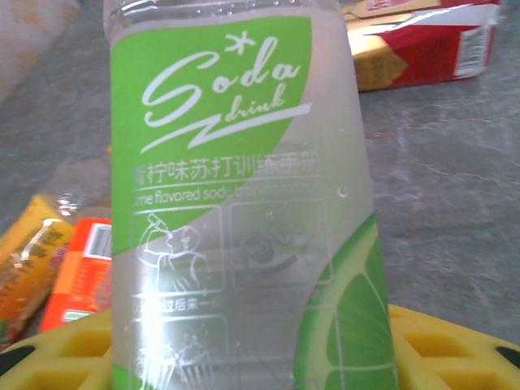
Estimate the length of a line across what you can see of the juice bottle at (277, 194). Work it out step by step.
True span ~ 4.7 cm
Opposite edges: (112, 198), (371, 192)
Span in pixels = sqrt((371 - 112)**2 + (198 - 192)**2) = 259 px
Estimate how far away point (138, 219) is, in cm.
5.3
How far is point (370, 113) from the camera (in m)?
0.271
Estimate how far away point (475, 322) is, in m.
0.178
